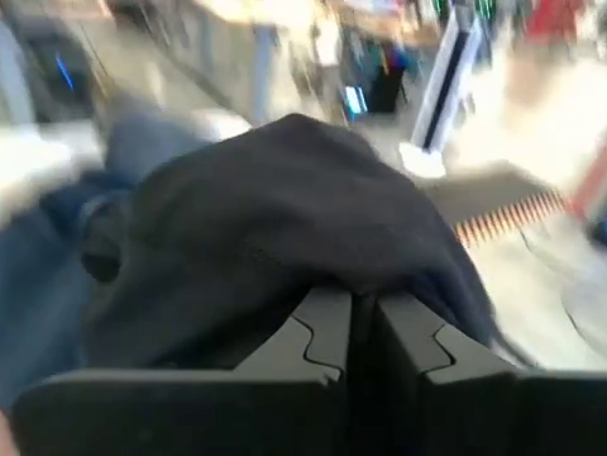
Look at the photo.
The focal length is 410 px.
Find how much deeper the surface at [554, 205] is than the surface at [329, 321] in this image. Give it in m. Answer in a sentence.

The surface at [554, 205] sits deeper in the scene than the surface at [329, 321], by 2.75 m.

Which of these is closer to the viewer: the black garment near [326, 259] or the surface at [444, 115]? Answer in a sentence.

Measured from the camera, the closer of the black garment near [326, 259] and the surface at [444, 115] is the black garment near [326, 259].

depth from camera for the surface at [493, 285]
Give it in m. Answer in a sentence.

In camera coordinates, the surface at [493, 285] has a depth of 2.00 m.

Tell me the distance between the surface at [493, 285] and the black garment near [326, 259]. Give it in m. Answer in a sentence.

The estimated distance from the black garment near [326, 259] to the surface at [493, 285] is 2.13 m.

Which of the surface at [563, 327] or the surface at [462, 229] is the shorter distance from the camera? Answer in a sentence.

Of the two, the surface at [563, 327] and the surface at [462, 229], the one nearest the camera is the surface at [563, 327].

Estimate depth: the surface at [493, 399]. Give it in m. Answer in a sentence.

The scene depth at the surface at [493, 399] is 0.04 m.

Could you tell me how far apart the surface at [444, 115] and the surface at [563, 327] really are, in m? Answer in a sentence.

Taking depth into account, the surface at [444, 115] and the surface at [563, 327] are 1.69 m apart.

